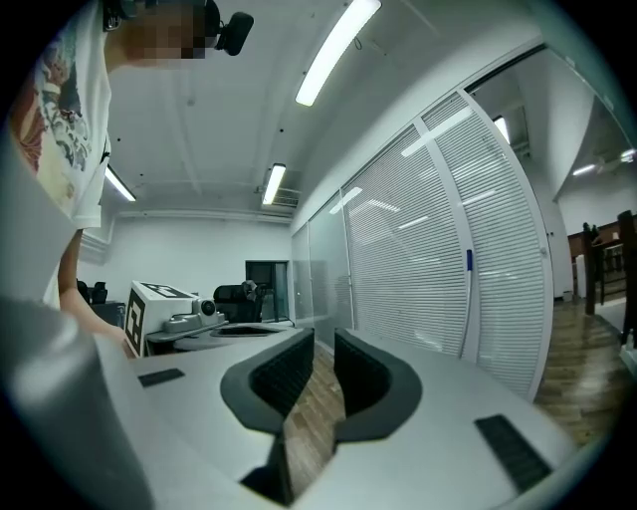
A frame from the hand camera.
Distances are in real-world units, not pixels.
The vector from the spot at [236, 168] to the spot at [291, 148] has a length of 1.24 m.
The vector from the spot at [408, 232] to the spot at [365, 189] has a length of 0.74 m.
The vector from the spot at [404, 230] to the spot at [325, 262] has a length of 1.41 m.
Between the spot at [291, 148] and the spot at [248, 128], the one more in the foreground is the spot at [248, 128].
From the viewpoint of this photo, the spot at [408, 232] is 1.12 m away.
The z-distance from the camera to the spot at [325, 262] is 2.38 m.
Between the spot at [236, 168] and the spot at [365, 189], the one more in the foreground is the spot at [365, 189].
